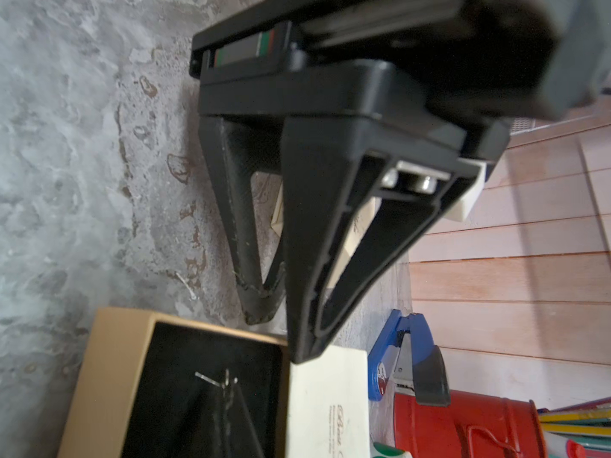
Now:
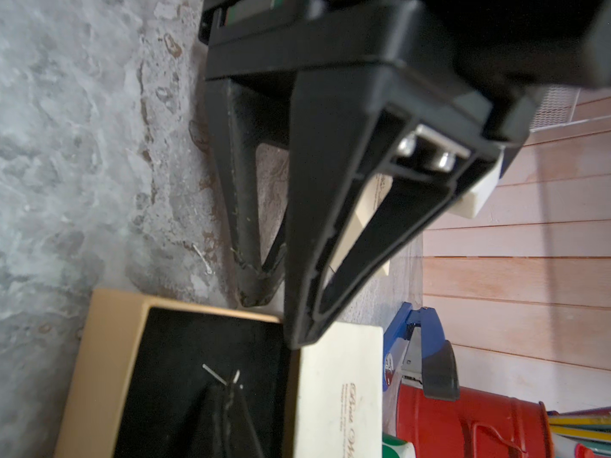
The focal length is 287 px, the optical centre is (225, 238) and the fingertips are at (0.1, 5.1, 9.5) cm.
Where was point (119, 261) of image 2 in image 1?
[103, 295]
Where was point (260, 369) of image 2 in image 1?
[250, 389]
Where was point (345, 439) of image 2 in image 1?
out of view
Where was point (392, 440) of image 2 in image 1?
[390, 451]
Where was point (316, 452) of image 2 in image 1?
out of view
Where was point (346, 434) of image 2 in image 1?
[335, 456]
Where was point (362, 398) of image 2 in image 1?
[349, 421]
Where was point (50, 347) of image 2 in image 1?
[36, 386]
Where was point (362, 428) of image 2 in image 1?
[350, 451]
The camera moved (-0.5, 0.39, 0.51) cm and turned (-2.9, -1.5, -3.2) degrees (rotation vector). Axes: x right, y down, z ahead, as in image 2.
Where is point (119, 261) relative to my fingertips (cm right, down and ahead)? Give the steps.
Match in image 1: (103, 295)
Lens distortion: small, but non-square pixels can throw off triangulation
Depth by eye ≈ 9.3 cm
Right of the camera = (x - centre x) × depth / focal length = (119 - 225) × 9.3 / 287 = -3.4 cm
Down from the camera = (y - centre y) × depth / focal length = (261 - 238) × 9.3 / 287 = 0.7 cm
From the fingertips = (right, down, depth) - fingertips = (-3.4, 0.7, 9.3) - (0.1, 5.1, 9.5) = (-3.5, -4.4, -0.2) cm
Would the fingertips close on that exact spot? no
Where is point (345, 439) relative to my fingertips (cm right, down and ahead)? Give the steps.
Match in image 1: out of view, so can't triangulate
Depth by eye ≈ 12.6 cm
Right of the camera ≈ 5.3 cm
Down from the camera ≈ 8.3 cm
From the fingertips = (right, down, depth) - fingertips = (5.3, 8.3, 12.6) - (0.1, 5.1, 9.5) = (5.2, 3.2, 3.1) cm
Would the fingertips close on that exact spot? no
